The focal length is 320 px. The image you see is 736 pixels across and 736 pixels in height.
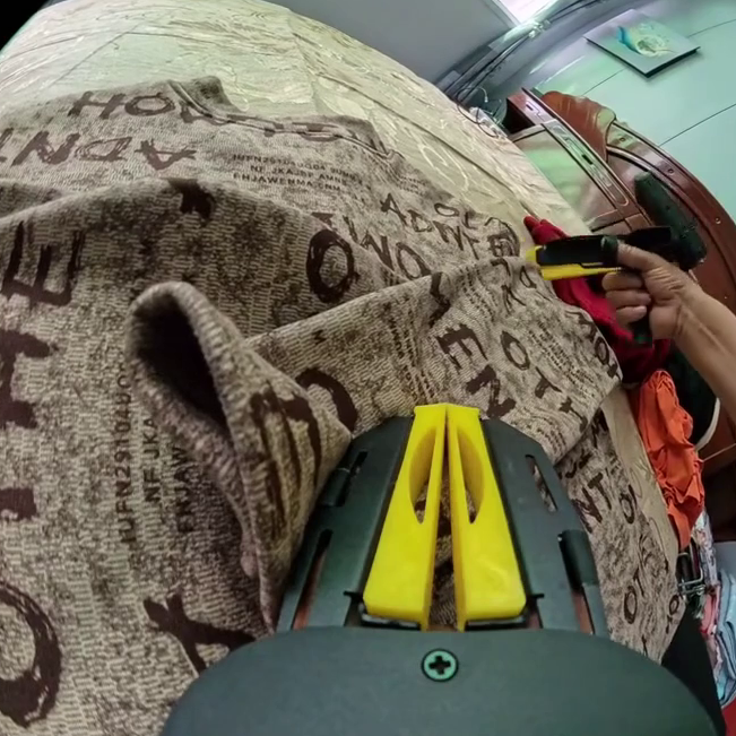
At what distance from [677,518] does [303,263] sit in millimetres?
736

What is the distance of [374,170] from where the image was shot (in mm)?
248

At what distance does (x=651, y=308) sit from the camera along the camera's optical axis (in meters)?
0.221

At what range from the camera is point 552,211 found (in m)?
0.986

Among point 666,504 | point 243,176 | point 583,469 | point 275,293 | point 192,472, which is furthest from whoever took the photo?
point 666,504

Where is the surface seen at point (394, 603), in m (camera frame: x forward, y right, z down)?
(0.055, 0.003, 0.049)

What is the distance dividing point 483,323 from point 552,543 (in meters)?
0.180

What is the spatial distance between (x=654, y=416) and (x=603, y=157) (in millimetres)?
1435

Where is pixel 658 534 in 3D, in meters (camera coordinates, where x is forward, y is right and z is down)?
(0.292, 0.424, 0.239)

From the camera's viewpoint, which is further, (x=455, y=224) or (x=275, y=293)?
(x=455, y=224)

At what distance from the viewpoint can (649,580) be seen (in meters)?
0.208

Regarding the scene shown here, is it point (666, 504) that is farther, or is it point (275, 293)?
point (666, 504)

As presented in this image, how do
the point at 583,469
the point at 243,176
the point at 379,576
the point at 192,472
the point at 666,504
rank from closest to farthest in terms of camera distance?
the point at 379,576, the point at 192,472, the point at 243,176, the point at 583,469, the point at 666,504

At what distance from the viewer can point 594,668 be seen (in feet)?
0.092

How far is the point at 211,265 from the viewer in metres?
0.118

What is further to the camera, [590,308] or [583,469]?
[590,308]

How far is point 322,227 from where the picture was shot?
0.479 feet

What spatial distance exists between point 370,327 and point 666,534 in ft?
1.913

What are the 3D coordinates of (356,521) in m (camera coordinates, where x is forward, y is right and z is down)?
(0.075, -0.004, 0.038)

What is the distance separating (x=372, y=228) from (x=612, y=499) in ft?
1.127

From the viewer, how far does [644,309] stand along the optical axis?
0.224 m

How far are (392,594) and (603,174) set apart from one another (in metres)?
1.682

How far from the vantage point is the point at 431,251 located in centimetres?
26.1
